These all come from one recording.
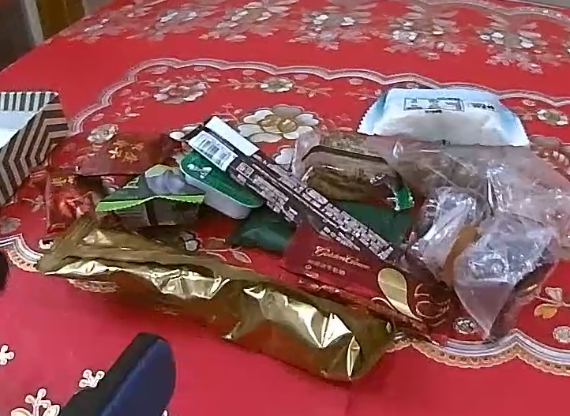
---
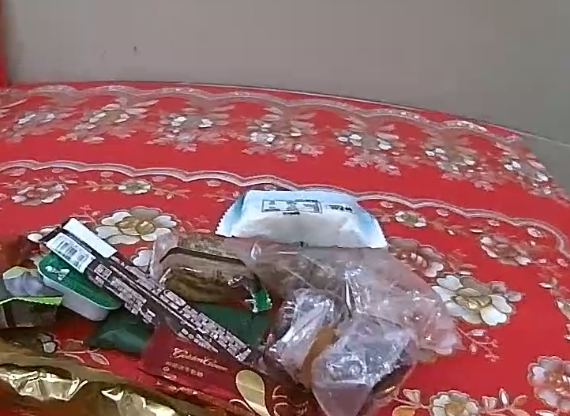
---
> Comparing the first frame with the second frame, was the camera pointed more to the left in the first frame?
yes
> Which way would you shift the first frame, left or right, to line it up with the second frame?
left
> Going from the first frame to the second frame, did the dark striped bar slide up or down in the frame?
down
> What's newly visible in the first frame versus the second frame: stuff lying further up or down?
down
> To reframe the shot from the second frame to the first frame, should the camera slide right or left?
left
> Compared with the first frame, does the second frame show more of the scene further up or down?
up
